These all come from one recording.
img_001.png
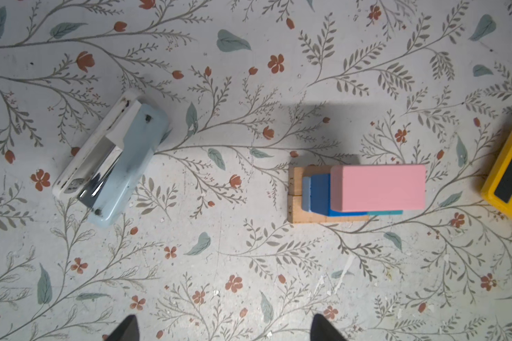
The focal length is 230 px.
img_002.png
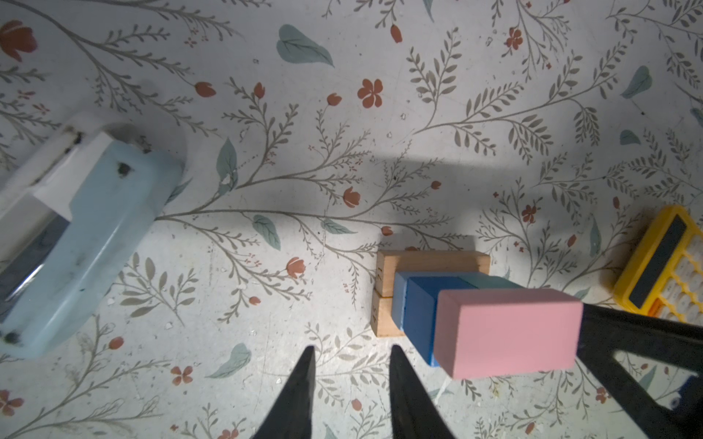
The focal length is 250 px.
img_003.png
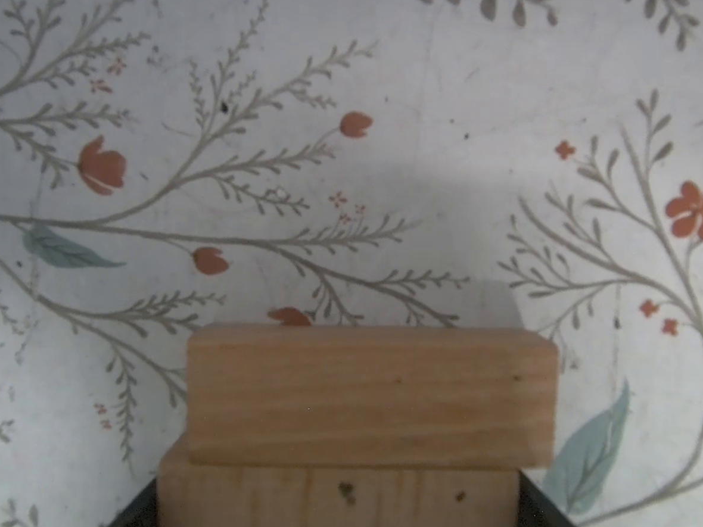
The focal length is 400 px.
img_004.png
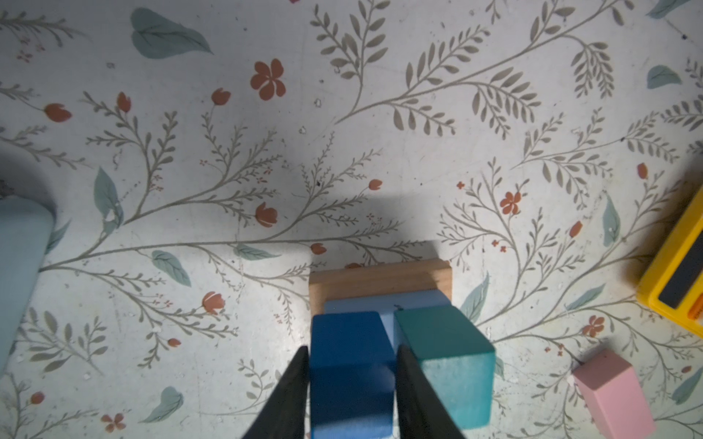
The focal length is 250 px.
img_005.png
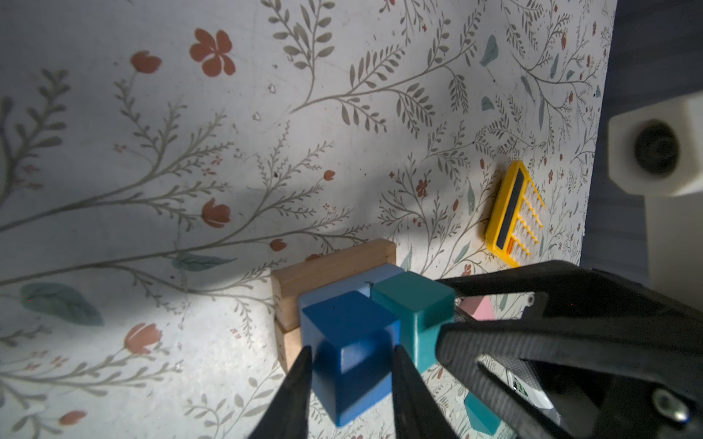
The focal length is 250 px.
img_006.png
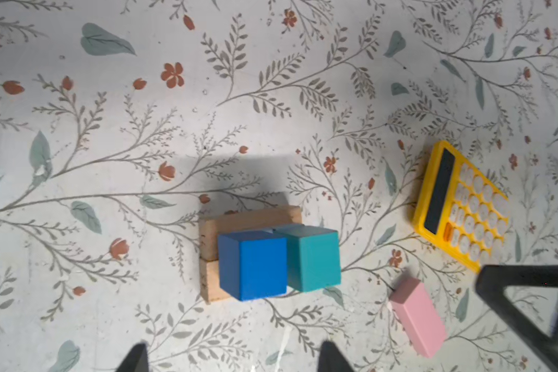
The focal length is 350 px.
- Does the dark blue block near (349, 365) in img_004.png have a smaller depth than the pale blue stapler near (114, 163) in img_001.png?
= Yes.
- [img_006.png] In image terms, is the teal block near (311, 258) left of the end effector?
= No.
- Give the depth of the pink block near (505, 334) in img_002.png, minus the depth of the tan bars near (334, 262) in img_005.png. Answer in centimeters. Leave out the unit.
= -3.4
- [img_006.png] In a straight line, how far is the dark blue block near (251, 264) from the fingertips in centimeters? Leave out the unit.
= 9.6
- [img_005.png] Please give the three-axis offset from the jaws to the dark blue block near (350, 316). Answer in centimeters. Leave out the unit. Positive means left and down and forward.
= [0.0, -1.2, 1.0]
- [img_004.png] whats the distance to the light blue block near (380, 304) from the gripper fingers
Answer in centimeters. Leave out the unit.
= 3.1
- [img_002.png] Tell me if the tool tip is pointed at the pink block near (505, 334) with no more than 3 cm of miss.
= No.
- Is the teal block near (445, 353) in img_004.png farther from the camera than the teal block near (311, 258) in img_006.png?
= No.
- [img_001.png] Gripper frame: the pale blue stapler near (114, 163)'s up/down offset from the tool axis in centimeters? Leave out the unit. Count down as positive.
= -2.6
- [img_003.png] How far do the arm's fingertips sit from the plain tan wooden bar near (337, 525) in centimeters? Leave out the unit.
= 1.2
